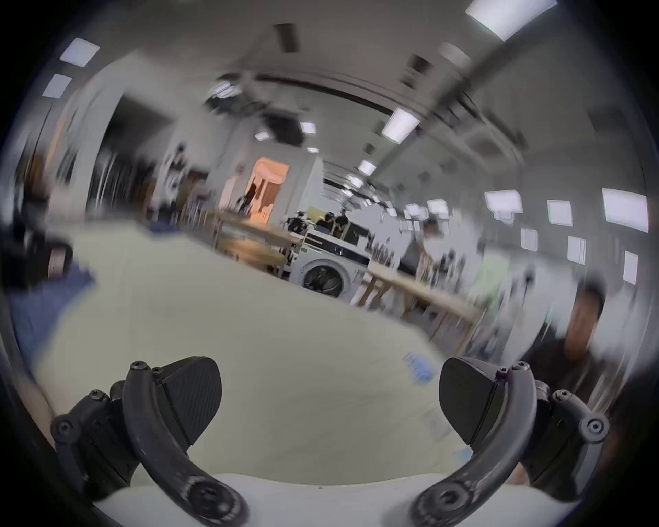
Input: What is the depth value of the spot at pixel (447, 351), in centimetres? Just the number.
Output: 265.4
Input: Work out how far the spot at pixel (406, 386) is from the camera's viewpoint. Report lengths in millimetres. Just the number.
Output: 589
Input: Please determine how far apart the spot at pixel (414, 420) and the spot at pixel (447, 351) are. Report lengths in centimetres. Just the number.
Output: 296.5
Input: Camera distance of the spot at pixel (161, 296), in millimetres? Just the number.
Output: 454
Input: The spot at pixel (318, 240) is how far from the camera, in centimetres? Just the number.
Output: 156.9
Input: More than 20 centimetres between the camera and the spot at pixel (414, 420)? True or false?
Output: true
